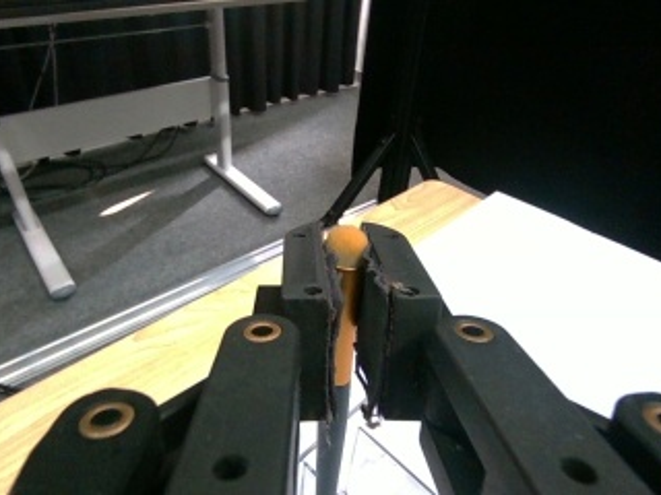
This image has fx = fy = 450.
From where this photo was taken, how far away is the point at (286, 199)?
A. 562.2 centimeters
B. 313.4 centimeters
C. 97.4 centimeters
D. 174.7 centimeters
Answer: D
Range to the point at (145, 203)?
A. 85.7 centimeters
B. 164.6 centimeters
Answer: B
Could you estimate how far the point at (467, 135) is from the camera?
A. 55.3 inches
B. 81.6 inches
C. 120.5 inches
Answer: A
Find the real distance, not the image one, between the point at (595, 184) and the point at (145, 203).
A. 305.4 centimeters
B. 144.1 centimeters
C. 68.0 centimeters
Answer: B
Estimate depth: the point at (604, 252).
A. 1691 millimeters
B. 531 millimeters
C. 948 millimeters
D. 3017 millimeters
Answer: B
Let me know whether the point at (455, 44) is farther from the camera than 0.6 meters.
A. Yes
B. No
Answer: A
